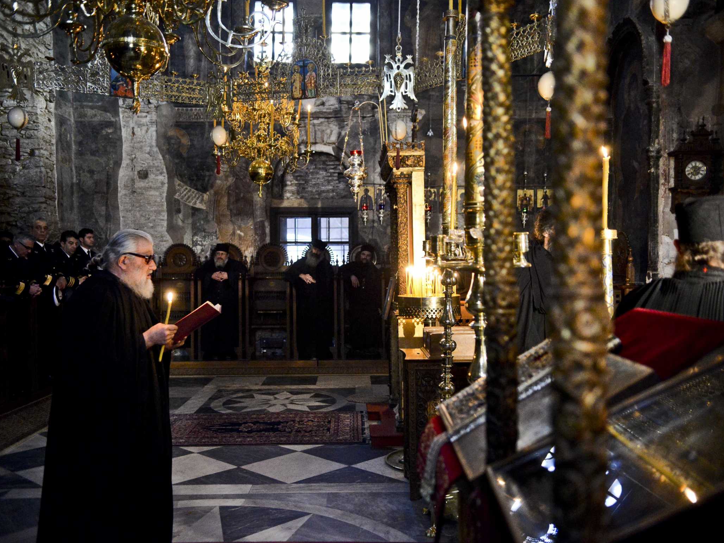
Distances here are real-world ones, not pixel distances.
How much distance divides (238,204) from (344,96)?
11.1 feet

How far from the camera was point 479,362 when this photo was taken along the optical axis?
228 cm

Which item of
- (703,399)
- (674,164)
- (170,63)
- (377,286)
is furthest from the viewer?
(170,63)

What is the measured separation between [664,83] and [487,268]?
461cm

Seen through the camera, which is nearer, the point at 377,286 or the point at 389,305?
the point at 389,305

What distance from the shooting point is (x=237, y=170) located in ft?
43.1

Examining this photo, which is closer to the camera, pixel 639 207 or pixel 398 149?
pixel 398 149

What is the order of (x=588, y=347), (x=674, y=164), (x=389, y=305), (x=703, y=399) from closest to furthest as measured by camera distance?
(x=588, y=347) → (x=703, y=399) → (x=389, y=305) → (x=674, y=164)

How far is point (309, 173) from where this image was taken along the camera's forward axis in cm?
1410

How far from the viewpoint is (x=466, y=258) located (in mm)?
2591

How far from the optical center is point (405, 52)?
13.0 metres

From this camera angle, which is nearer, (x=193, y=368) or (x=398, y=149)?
(x=398, y=149)

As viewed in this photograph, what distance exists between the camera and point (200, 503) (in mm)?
3626

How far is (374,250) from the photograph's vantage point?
9.87m

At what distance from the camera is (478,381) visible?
1563 mm

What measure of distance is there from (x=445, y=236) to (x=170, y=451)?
5.40 ft

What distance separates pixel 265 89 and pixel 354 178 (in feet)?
7.52

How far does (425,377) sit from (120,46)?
8.58ft

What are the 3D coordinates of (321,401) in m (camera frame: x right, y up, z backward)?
(-0.46, -1.48, -6.67)

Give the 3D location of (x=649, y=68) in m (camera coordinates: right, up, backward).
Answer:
(4.00, 2.82, -8.37)

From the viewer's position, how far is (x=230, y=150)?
11275 millimetres

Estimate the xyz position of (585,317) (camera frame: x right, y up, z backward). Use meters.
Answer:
(0.32, -0.07, -0.85)

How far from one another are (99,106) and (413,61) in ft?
22.5
